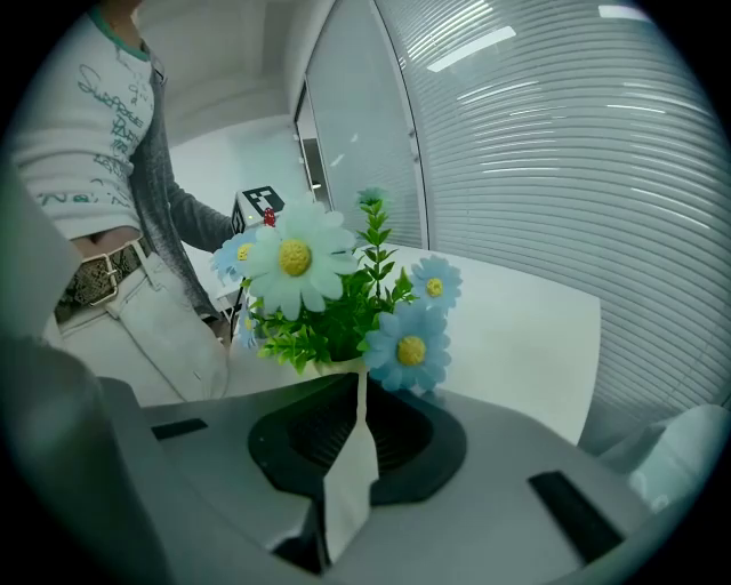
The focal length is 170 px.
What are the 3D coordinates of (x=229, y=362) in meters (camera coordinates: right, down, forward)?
(-0.235, 0.126, 0.239)

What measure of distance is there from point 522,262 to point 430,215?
14.46 inches

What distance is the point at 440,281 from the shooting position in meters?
0.10

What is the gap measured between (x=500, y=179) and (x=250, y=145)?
9.058 ft

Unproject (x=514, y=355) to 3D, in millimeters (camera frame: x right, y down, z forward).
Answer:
(176, 79, 160)

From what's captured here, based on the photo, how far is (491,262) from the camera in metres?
0.47

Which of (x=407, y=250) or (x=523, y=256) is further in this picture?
(x=407, y=250)

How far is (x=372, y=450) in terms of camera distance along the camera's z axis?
0.12m

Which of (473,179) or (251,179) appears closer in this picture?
(473,179)

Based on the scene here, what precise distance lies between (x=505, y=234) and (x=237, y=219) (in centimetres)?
61.6

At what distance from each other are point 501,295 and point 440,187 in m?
0.46

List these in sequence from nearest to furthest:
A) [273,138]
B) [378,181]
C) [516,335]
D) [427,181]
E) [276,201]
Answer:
[516,335] < [276,201] < [427,181] < [378,181] < [273,138]

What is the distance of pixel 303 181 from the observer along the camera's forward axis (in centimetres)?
206.5

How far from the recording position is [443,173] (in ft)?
1.62

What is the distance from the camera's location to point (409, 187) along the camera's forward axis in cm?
64.6

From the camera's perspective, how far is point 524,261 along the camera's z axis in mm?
372

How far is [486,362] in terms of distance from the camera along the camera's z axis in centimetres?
16.6
